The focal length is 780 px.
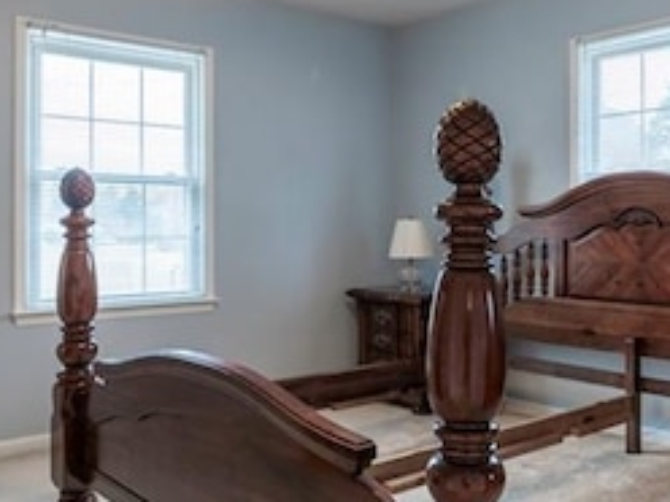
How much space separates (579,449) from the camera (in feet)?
12.3

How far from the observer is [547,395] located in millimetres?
4420

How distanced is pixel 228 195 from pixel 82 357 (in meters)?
1.82

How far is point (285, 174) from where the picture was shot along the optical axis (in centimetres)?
489

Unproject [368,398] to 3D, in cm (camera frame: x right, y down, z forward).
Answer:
(17, 69, 367)

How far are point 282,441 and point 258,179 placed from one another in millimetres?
3090

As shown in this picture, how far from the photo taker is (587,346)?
3.88m

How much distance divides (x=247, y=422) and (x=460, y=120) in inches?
38.2

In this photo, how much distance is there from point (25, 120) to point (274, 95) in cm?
148

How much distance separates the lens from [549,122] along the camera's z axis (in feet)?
14.3

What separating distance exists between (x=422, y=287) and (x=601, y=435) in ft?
4.98

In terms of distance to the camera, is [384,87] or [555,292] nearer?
[555,292]

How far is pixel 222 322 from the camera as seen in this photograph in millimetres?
4642

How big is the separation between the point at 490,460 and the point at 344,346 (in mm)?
3778

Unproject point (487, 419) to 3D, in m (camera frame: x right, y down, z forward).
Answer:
(0.29, 0.31, 1.42)

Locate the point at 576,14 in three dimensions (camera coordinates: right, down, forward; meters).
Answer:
(1.35, -1.31, 4.18)

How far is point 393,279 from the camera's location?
17.7 feet

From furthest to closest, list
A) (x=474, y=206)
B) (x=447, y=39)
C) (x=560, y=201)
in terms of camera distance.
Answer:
(x=447, y=39)
(x=560, y=201)
(x=474, y=206)

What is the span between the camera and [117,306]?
423 centimetres

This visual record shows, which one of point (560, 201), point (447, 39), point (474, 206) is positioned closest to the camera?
point (474, 206)

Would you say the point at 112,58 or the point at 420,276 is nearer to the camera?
the point at 112,58

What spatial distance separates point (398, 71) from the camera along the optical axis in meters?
5.38
